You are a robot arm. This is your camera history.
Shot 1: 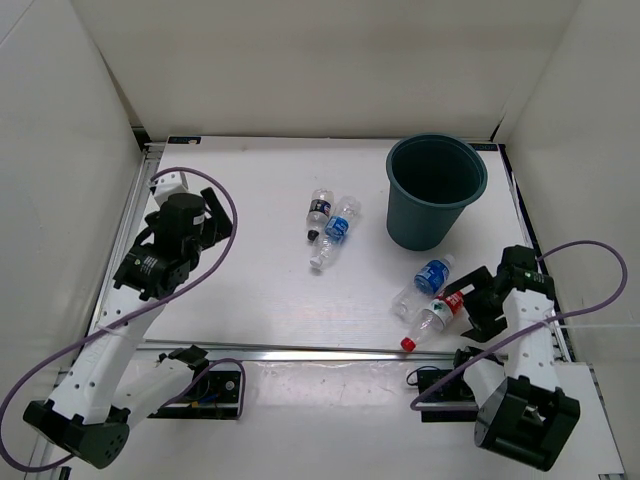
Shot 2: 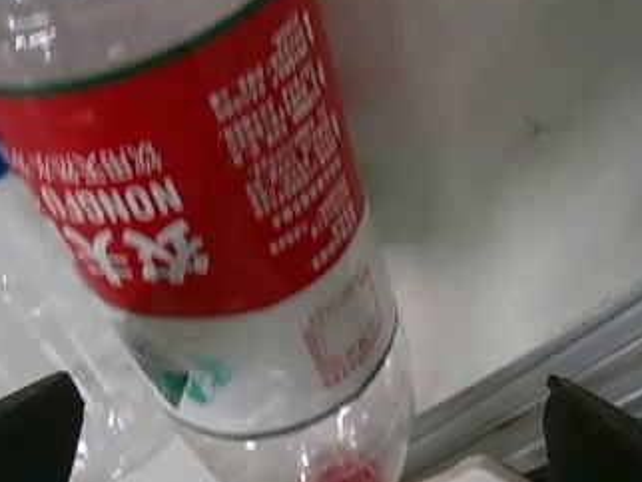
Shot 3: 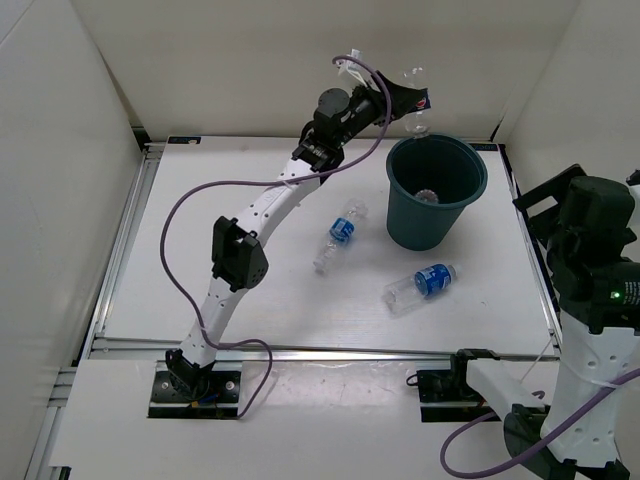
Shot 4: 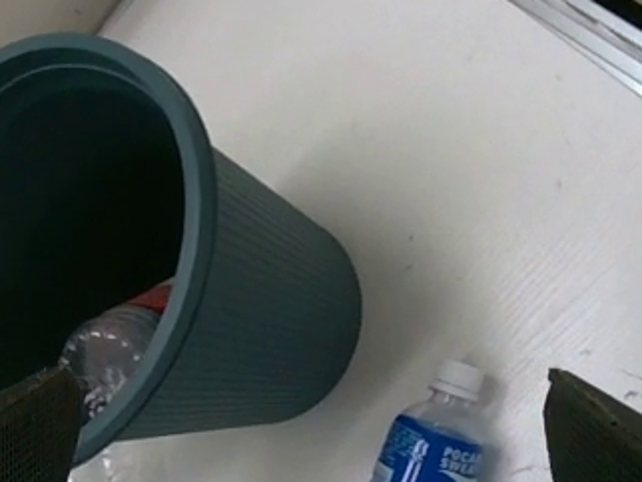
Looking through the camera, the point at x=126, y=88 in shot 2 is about 0.116 m away.
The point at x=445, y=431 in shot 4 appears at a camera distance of 0.482 m.
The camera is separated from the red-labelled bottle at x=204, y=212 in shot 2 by 0.129 m.
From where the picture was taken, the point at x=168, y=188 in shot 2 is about 0.126 m away.
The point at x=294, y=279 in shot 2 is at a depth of 0.143 m.
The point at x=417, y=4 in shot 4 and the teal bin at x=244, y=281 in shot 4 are 0.316 m apart.
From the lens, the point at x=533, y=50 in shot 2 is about 0.154 m away.
